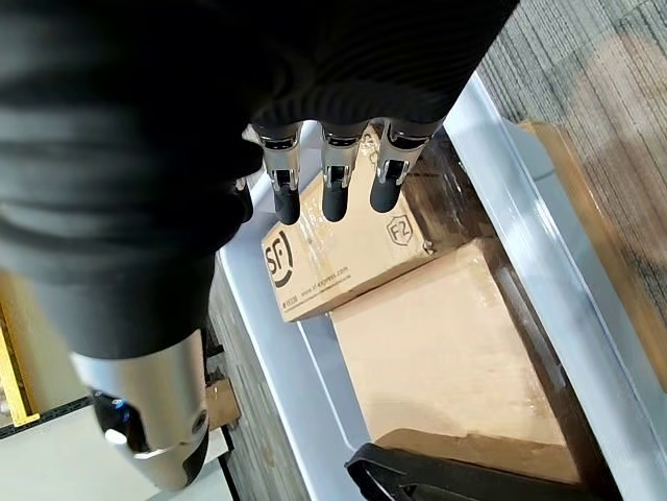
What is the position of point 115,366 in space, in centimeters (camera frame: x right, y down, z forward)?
(-3.7, 1.8, 6.0)

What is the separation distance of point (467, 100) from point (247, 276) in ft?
1.270

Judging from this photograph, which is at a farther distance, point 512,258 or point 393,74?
point 512,258

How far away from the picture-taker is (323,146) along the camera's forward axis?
14.1 cm

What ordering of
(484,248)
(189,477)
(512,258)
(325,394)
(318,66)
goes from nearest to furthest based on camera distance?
(318,66) → (189,477) → (512,258) → (484,248) → (325,394)

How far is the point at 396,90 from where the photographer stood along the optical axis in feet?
0.248

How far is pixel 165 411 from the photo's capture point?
0.069 m

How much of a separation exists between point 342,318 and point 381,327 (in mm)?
67

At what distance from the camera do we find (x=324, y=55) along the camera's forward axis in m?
0.061

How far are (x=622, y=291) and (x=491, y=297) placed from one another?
0.941 feet

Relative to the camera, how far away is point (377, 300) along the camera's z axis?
0.380 meters

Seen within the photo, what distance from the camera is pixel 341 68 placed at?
0.216ft

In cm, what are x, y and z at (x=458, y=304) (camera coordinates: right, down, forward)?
(12.8, 3.5, 30.1)

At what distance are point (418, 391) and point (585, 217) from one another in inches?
13.44

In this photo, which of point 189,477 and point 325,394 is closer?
point 189,477

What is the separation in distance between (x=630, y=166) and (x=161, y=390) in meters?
0.620

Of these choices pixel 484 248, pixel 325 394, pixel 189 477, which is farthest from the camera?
pixel 325 394

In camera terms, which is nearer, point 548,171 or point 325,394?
point 548,171

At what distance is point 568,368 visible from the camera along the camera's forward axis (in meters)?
0.184

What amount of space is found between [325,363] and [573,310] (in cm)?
36.8

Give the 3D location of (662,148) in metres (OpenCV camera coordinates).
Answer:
(0.453, -0.154, 0.425)

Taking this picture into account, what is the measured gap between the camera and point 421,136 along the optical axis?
11.5 cm

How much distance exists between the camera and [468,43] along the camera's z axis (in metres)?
0.066
